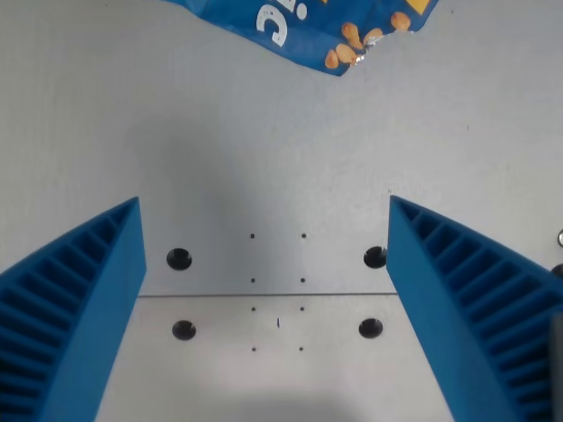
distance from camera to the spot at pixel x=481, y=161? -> 41.7 centimeters
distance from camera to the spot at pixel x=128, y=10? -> 36.8 centimeters
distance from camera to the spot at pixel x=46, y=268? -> 11.8 centimeters
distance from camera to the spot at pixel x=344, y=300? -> 46.1 centimeters
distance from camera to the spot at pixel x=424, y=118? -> 40.3 centimeters
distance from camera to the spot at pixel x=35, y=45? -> 37.5 centimeters
